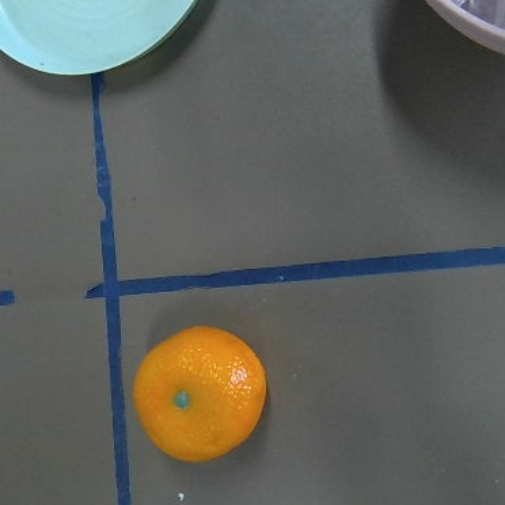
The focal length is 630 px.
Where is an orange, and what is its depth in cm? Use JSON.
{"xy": [201, 382], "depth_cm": 33.9}
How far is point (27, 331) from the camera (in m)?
0.426
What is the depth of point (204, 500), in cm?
38.9
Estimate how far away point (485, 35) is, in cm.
27.8
